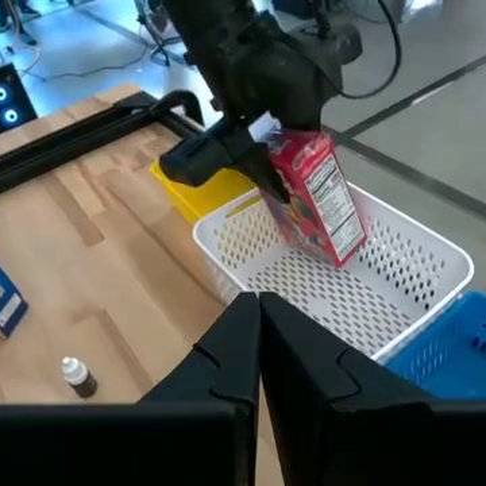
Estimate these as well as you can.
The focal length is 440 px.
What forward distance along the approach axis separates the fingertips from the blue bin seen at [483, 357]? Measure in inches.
Around 7.9 inches to go.

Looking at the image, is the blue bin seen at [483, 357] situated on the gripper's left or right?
For the blue bin seen at [483, 357], it's right.

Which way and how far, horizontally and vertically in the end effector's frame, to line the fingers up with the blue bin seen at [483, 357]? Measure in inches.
Move the gripper 7.8 inches right and 6.2 inches down.

